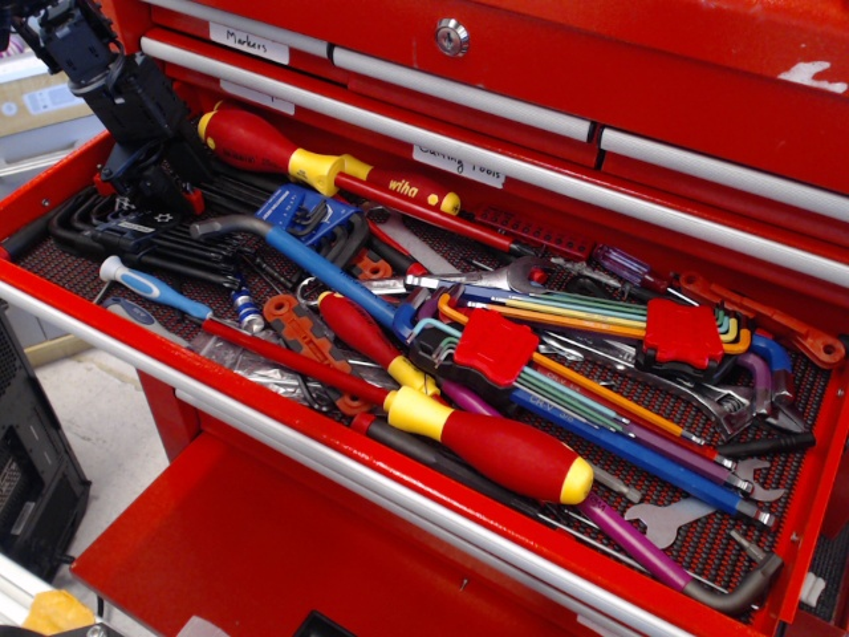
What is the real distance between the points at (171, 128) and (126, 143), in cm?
3.5
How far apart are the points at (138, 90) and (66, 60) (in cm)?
4.5
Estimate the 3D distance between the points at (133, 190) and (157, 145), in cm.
4.4
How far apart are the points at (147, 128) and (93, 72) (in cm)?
4.5
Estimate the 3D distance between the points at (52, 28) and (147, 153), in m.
0.097
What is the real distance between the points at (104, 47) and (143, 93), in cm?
3.7
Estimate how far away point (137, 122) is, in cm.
52.1
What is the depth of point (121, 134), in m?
0.532
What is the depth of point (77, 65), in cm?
49.6
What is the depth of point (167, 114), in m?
0.521
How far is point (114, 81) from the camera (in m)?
0.498
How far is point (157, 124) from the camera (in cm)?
51.9
